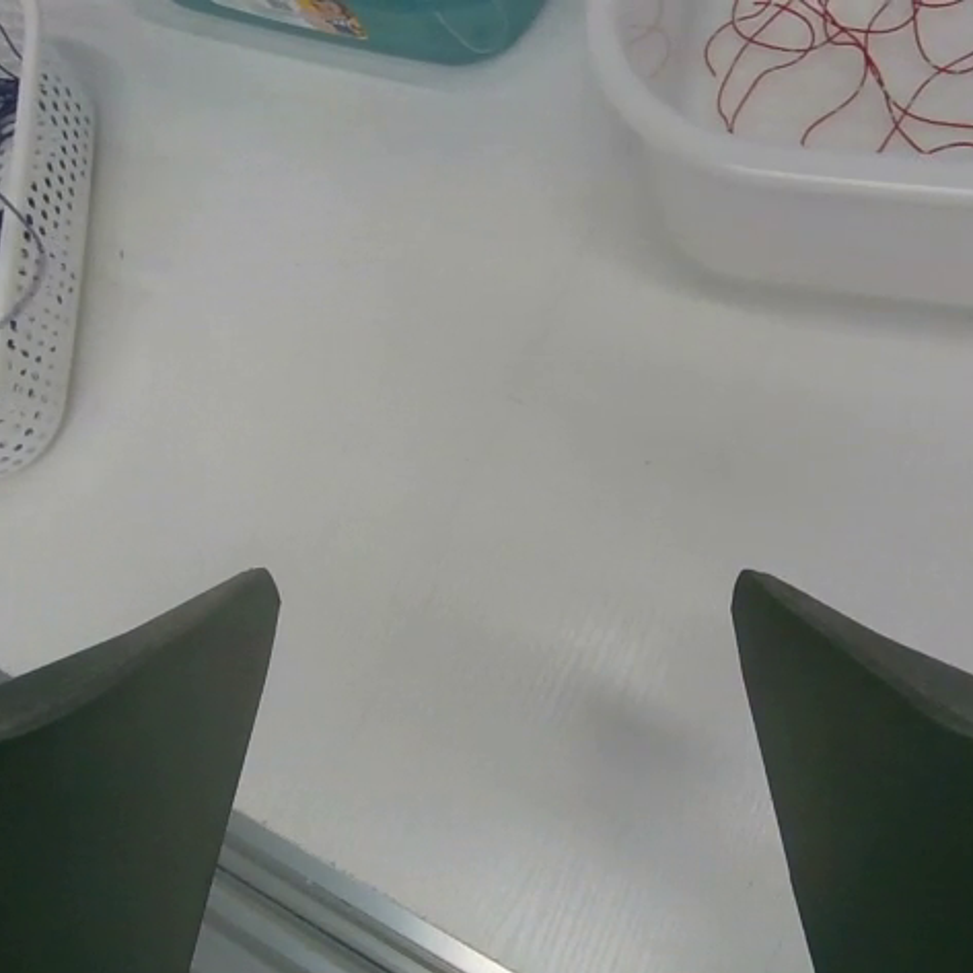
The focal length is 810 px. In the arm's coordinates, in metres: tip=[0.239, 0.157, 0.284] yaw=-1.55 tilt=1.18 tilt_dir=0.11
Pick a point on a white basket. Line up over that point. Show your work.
White basket: at (1, 420)
Going straight down, the gripper lands at: (613, 687)
Error right in the picture ≈ -0.337 m
Error up in the picture ≈ 0.149 m
Picture right, in the arm's axes = (cos(yaw), sin(yaw)) = (cos(-1.55), sin(-1.55)) = (0.021, -1.000)
Picture up, in the arm's axes = (-sin(yaw), cos(yaw)) = (1.000, 0.021)
Move = error right × picture right + error up × picture up = -0.337 × (0.021, -1.000) + 0.149 × (1.000, 0.021) = (0.142, 0.340) m
Goal = tip + move = (0.239, 0.157) + (0.142, 0.340) = (0.381, 0.497) m
Distance to move = √(0.142² + 0.340²) = 0.368 m
Lined up already (within 0.02 m)? 0.368 ≥ 0.02, so no
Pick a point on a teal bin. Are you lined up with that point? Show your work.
Teal bin: at (449, 31)
Going straight down, the gripper lands at: (613, 687)
Error right in the picture ≈ -0.078 m
Error up in the picture ≈ 0.380 m
Picture right, in the arm's axes = (cos(yaw), sin(yaw)) = (cos(-1.55), sin(-1.55)) = (0.021, -1.000)
Picture up, in the arm's axes = (-sin(yaw), cos(yaw)) = (1.000, 0.021)
Move = error right × picture right + error up × picture up = -0.078 × (0.021, -1.000) + 0.380 × (1.000, 0.021) = (0.378, 0.086) m
Goal = tip + move = (0.239, 0.157) + (0.378, 0.086) = (0.617, 0.243) m
Distance to move = √(0.378² + 0.086²) = 0.388 m
Lined up (within 0.02 m)? 0.388 ≥ 0.02, so no
